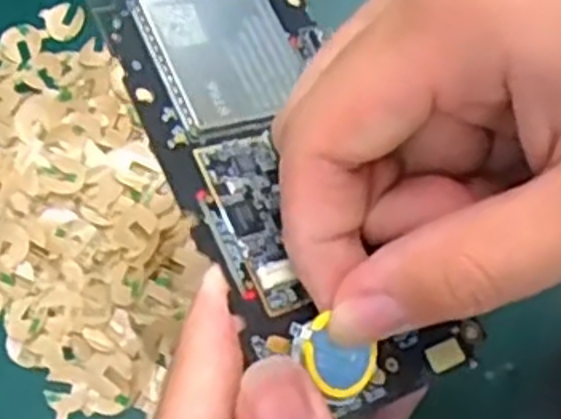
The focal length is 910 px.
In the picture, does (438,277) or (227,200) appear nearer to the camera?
(438,277)

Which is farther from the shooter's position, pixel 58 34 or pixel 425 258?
pixel 58 34

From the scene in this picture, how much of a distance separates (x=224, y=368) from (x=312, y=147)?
5.0 centimetres

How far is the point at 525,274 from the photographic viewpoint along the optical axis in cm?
18.6

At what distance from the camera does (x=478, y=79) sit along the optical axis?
0.17 metres

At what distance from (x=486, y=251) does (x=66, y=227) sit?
20.7 cm

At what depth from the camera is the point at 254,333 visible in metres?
0.20

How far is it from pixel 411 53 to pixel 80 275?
21.0 centimetres

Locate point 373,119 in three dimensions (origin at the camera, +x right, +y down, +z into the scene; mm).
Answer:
(19, -18, 183)

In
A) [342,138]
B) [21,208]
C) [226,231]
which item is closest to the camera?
[342,138]

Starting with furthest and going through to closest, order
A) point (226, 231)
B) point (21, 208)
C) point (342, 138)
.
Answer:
1. point (21, 208)
2. point (226, 231)
3. point (342, 138)

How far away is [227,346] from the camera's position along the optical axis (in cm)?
19.7

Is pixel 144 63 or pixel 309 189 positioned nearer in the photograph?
pixel 309 189

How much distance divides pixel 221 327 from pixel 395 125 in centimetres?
5.8

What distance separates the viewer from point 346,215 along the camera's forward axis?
199 millimetres

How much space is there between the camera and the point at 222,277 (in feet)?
0.68

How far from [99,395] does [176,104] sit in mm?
157

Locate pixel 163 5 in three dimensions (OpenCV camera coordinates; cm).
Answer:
(-3.0, -5.2, 23.1)

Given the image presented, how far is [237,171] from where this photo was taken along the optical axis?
8.74 inches

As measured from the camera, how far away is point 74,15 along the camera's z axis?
0.38 metres

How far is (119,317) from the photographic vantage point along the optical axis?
0.34m

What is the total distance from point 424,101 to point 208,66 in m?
0.07

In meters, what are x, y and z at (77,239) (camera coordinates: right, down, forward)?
(-0.079, 0.012, 0.352)
